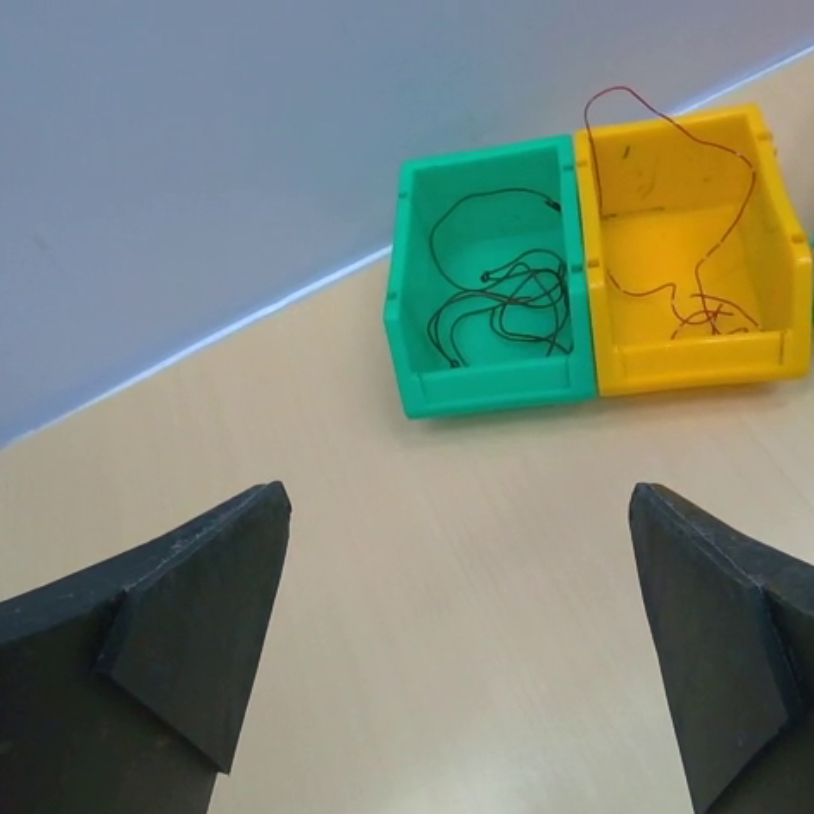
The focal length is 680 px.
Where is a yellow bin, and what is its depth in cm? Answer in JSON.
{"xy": [692, 345], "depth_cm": 38.3}
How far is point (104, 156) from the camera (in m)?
0.415
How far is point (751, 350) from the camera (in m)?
0.380
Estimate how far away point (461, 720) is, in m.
0.351
